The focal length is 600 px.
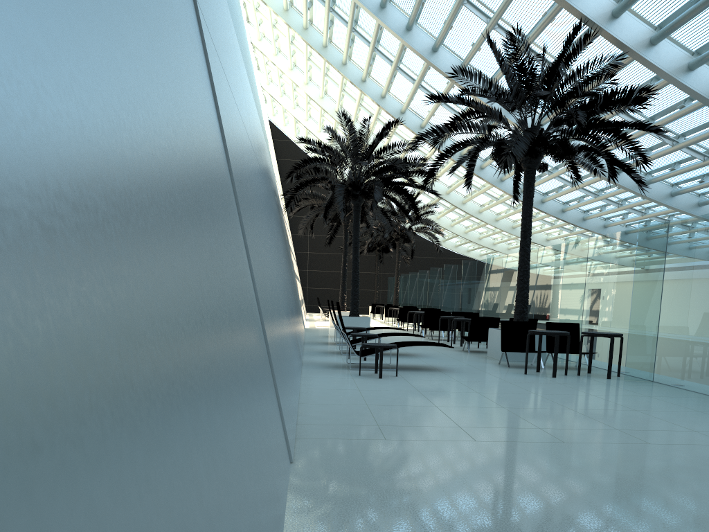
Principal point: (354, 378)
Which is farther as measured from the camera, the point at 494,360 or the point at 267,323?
the point at 494,360

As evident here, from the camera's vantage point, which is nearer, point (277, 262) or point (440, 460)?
point (440, 460)

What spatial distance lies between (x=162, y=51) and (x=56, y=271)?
1815mm

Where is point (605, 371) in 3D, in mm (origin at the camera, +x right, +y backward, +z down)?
(4793, -11527, -129)

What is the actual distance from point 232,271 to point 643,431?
15.5 ft

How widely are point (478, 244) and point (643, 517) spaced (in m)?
35.0

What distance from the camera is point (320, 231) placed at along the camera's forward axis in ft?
139

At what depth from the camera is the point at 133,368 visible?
1.21 metres

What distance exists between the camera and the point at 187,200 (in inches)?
88.9

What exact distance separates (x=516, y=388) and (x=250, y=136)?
5.16 meters

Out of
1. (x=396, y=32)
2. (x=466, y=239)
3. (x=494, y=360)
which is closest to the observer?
(x=494, y=360)

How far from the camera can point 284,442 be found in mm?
4334

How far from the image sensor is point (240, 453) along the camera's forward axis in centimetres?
232

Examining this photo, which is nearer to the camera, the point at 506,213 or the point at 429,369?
the point at 429,369

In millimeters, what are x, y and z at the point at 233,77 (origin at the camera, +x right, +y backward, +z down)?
(-1366, -6826, -3396)

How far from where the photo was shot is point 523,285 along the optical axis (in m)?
13.2

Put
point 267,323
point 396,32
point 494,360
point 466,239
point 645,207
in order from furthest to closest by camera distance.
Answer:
point 466,239, point 645,207, point 396,32, point 494,360, point 267,323

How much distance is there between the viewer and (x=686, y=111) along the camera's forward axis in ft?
45.2

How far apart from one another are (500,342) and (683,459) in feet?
23.6

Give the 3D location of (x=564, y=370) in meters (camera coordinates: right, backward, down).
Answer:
(3.97, -11.41, -0.14)

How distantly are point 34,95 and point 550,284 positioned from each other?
48.5 ft

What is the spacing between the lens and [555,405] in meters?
7.49

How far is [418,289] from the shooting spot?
29598 mm
